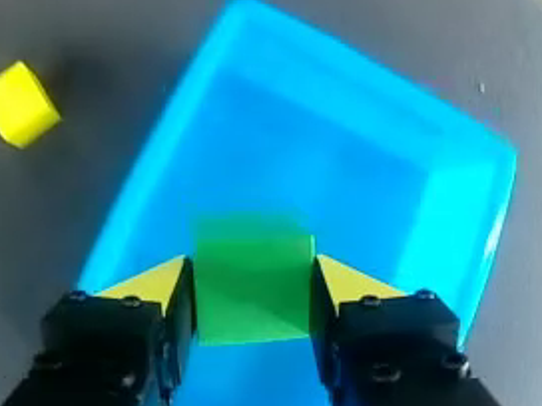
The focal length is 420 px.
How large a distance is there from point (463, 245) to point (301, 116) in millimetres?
113

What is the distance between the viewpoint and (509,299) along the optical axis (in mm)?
273

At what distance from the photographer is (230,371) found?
0.729 ft

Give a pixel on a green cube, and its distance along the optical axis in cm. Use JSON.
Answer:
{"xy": [256, 279], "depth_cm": 11.2}

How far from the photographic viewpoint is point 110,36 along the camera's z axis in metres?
0.217

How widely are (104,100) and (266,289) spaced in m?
0.158

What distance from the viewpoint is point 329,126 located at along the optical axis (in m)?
0.235

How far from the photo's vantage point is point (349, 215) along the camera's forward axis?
0.782ft

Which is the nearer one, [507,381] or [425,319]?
[425,319]

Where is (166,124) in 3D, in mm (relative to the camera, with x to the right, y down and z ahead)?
(-39, -29, 154)

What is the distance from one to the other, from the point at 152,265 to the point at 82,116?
0.090m

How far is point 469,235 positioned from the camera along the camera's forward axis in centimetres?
19.9

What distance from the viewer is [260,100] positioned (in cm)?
22.7

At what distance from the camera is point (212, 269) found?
4.31 inches

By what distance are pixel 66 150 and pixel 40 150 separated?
0.016 metres

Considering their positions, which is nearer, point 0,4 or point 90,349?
point 90,349

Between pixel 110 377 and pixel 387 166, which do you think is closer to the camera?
pixel 110 377

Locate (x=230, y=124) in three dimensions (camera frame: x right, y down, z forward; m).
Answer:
(-0.022, -0.042, 0.224)
